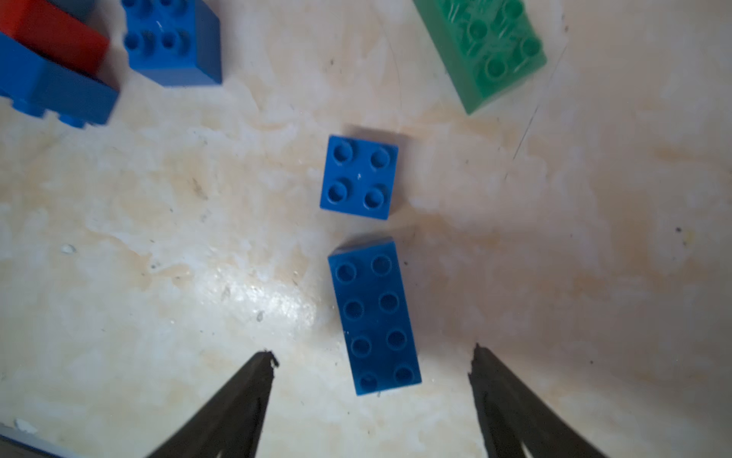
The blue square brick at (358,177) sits 0.118 metres from the camera.
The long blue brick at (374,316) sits 0.120 metres from the camera.
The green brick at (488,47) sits 0.113 metres from the camera.
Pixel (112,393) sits 0.147 metres from the camera.
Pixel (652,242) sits 0.135 metres from the camera.
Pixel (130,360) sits 0.146 metres from the camera.
